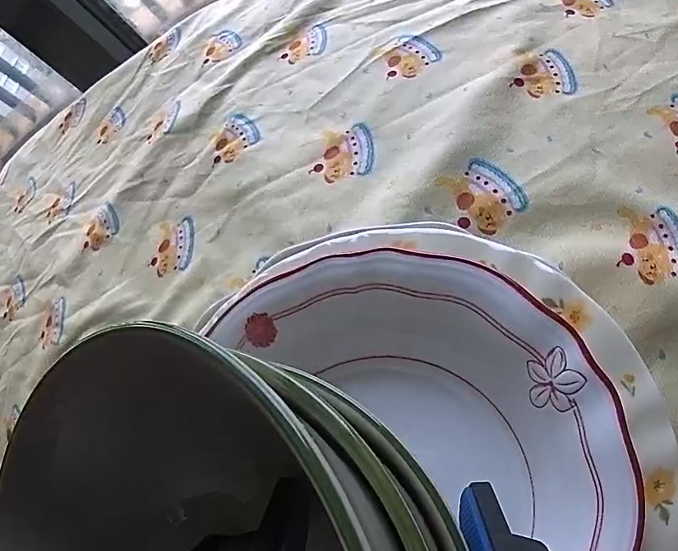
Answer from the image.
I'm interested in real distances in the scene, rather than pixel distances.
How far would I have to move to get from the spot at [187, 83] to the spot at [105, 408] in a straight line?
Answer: ~31.6 cm
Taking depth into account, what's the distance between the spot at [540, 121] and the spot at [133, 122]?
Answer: roughly 30.3 cm
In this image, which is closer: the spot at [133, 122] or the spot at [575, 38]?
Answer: It's the spot at [575, 38].
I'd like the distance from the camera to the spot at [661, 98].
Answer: Depth: 21.2 cm.
